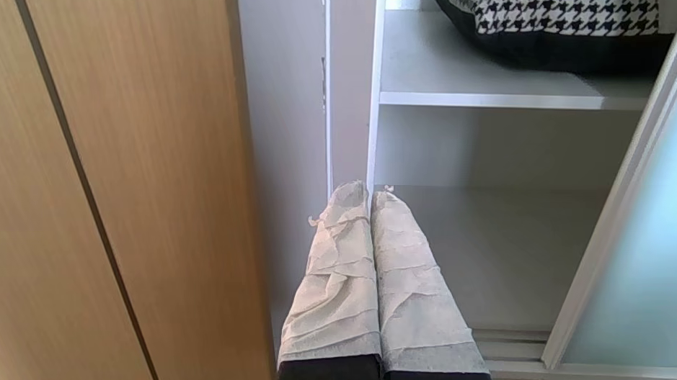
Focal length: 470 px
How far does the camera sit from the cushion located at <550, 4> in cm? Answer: 61.7
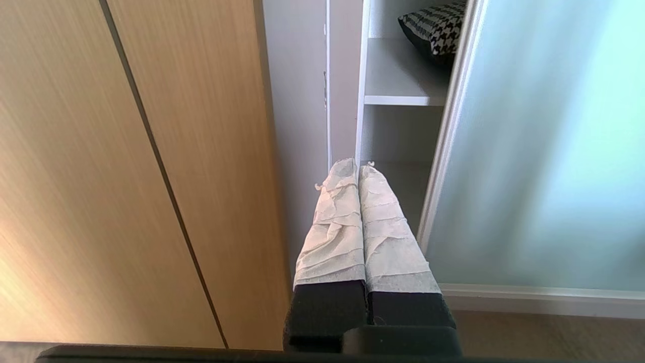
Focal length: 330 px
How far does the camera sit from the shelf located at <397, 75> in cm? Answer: 71.2
